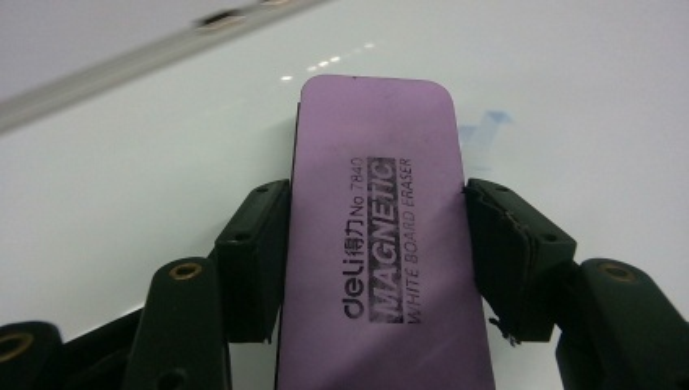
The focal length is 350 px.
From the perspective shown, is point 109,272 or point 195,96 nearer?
point 109,272

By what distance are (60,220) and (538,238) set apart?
0.492 ft

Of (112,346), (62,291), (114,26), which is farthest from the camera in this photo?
(114,26)

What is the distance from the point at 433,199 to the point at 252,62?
111 millimetres

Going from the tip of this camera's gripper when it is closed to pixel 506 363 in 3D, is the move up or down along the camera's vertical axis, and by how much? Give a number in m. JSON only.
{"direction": "down", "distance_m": 0.045}

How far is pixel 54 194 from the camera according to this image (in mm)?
129

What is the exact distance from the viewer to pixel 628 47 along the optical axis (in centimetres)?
16.5

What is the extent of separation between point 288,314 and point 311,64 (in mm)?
117

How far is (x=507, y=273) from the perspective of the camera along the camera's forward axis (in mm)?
71

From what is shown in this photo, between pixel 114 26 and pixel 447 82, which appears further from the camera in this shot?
pixel 114 26

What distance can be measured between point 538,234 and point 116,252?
0.419 feet

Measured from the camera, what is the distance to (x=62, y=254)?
0.120m

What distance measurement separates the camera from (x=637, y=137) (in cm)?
14.3

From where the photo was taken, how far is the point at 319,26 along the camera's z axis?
0.167 m

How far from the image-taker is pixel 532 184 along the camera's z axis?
0.436 ft

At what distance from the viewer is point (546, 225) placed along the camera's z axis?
0.070 metres

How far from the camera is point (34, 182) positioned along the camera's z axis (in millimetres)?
131

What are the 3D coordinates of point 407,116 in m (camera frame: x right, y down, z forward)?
(0.018, -0.022, 0.099)

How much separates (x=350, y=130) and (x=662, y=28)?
0.182m

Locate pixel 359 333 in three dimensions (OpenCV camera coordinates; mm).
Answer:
(4, 29, 74)

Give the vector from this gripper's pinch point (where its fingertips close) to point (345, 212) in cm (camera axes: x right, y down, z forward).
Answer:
(-1.0, -0.2, -2.7)

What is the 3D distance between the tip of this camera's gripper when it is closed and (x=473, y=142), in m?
0.057

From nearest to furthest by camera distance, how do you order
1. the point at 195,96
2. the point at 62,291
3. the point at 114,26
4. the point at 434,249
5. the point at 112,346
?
the point at 112,346, the point at 434,249, the point at 62,291, the point at 195,96, the point at 114,26

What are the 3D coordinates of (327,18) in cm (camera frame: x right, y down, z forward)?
(-0.7, -8.5, 16.9)

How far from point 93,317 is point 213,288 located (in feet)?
0.261

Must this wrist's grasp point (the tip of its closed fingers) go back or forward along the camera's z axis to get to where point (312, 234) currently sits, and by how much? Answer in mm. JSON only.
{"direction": "back", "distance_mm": 29}

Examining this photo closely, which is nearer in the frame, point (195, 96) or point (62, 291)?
point (62, 291)
